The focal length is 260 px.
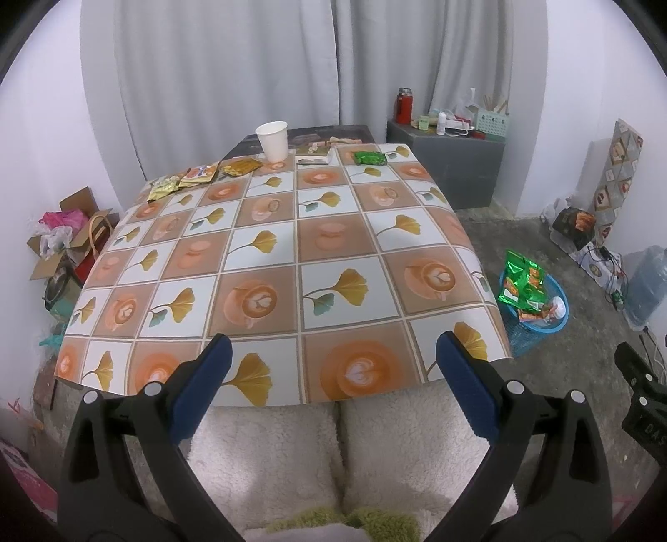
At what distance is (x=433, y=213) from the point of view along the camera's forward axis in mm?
363

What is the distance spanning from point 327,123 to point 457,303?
1.054 meters

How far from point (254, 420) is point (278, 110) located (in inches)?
49.14

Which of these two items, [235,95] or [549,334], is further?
[235,95]

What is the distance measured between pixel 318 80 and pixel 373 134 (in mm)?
387

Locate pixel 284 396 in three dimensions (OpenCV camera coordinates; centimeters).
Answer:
(-4.1, 10.4, 18.2)

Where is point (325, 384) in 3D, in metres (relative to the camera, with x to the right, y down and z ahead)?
(-0.008, 0.095, 0.189)

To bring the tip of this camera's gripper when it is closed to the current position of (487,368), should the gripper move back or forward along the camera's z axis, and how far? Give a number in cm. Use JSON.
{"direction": "back", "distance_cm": 5.8}

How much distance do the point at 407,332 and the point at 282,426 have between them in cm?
13.7

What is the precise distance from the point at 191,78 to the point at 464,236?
1.281 meters

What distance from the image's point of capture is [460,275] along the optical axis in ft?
0.876

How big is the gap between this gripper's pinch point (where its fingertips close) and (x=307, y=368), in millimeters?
89

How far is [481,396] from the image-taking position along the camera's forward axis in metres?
0.064

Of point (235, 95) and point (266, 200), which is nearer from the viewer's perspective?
point (266, 200)

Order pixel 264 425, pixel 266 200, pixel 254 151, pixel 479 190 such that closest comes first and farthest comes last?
pixel 264 425 < pixel 266 200 < pixel 254 151 < pixel 479 190

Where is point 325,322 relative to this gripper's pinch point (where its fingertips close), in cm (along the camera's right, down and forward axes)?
(-0.9, 1.8, 10.4)

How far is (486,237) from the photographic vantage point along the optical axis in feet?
3.486

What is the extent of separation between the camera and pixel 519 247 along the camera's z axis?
3.292ft

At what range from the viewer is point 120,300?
258 millimetres

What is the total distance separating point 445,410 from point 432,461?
4.9 cm

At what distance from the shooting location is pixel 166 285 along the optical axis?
0.279 metres

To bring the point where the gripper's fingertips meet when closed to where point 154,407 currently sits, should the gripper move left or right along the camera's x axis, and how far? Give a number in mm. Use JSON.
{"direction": "left", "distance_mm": 54}

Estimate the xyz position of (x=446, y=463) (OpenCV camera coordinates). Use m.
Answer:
(0.094, 0.168, 0.153)

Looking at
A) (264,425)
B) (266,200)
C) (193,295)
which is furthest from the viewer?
(266,200)

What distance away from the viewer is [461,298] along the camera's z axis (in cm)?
24.3

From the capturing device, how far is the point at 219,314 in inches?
9.63
